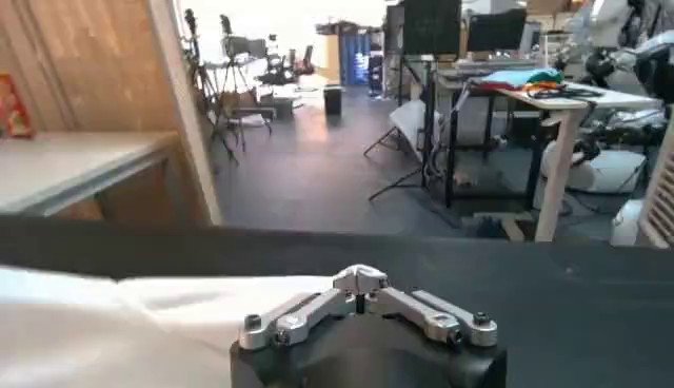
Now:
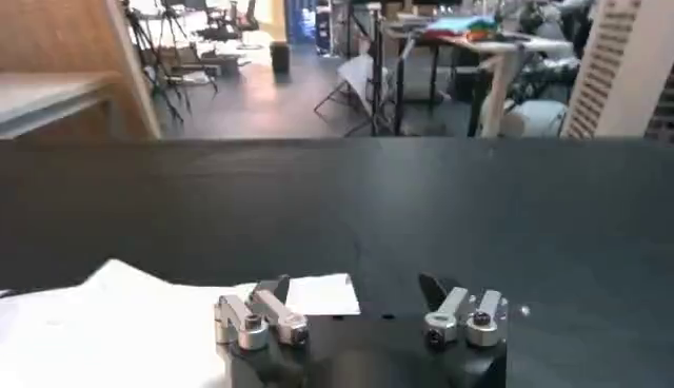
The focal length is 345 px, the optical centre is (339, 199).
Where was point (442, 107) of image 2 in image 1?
[498, 152]
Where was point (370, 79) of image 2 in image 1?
[421, 128]
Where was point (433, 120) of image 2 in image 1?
[488, 167]
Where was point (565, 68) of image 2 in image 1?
[645, 127]
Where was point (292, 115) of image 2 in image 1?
[341, 159]
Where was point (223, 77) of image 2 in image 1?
[278, 120]
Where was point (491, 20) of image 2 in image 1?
[554, 72]
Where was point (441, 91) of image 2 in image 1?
[497, 135]
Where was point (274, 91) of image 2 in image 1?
[326, 133]
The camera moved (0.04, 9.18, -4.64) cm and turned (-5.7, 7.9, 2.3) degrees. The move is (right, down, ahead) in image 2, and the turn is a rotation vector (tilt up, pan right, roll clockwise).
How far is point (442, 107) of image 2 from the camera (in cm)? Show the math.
Match in image 1: (498, 152)
Lens distortion: small
Without the rotation = (498, 152) rotated by (5.7, -7.9, -2.3) degrees = (443, 115)
Parallax in y = 115 - 107 = 8 px, too small to triangulate
Depth by eye ≈ 337.0 cm
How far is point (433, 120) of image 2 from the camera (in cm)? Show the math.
Match in image 1: (488, 167)
Lens distortion: small
Without the rotation = (488, 167) rotated by (5.7, -7.9, -2.3) degrees = (434, 129)
Parallax in y = 129 - 120 = 9 px, too small to triangulate
Depth by eye ≈ 301.2 cm
